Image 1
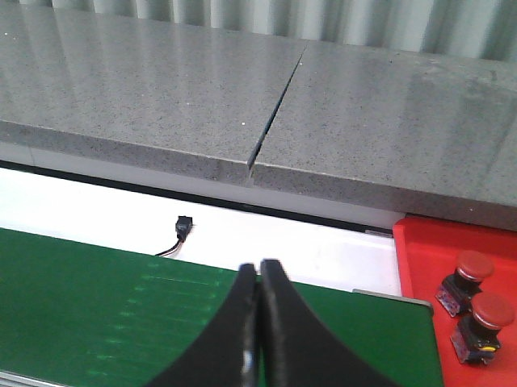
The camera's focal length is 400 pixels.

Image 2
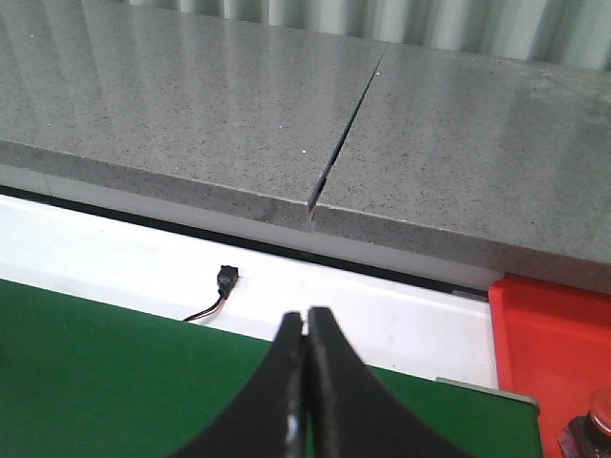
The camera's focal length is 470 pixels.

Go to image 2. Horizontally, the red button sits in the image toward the right.
